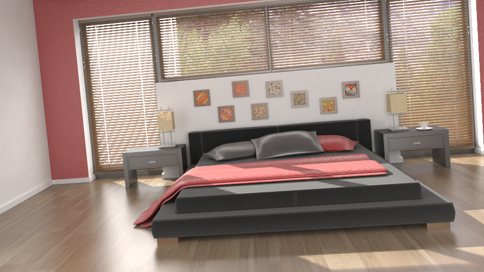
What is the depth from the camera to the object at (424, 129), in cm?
551.2
